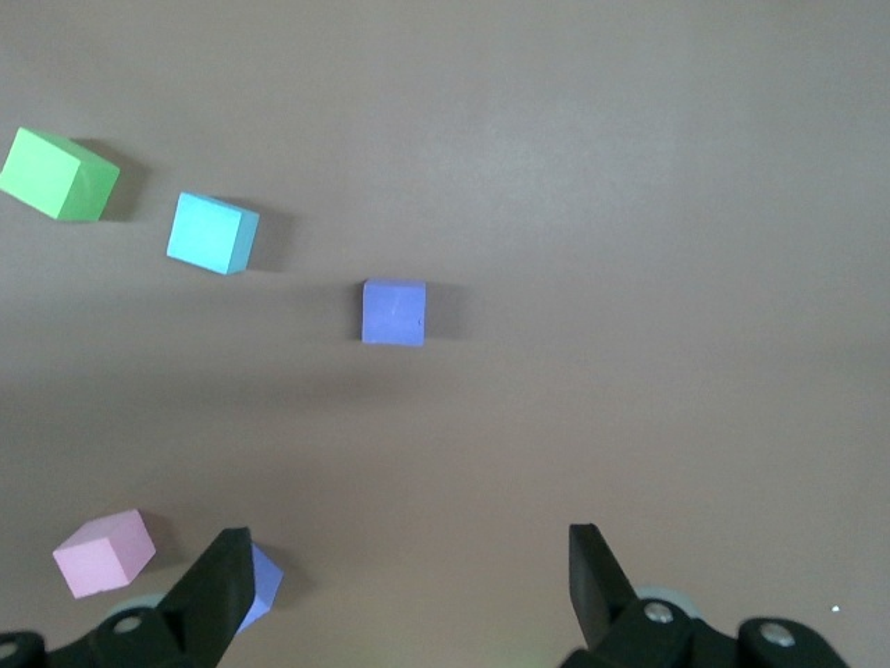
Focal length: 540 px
Q1. If the purple foam cube at 267,574 slid steadily leftward across the picture while the green block at 50,173 stayed put, would their side-to-side gap shrink at first?
A1. yes

Q2. Suppose the light blue block at 212,237 slid a tiny bit right within the picture. Would its on-screen distance from the green block at 50,173 grow?
A2. yes

Q3. If you slide a card upward over the picture from the bottom, which of the green block at 50,173 or the pale pink block at 103,557 disappears sooner?
A3. the pale pink block

Q4. Looking from the camera, where would a wedge on the light blue block at 212,237 stop it from drifting sideways into the purple block at 394,305, right or left?
A4. right

Q5. If this photo were printed mirror-reversed across a two-page spread, which page would the pale pink block at 103,557 be on, right or left?
A5. right

Q6. The gripper is over the purple foam cube at 267,574 and must go to the pale pink block at 103,557. Which way across the image should it move, right or left?
A6. left

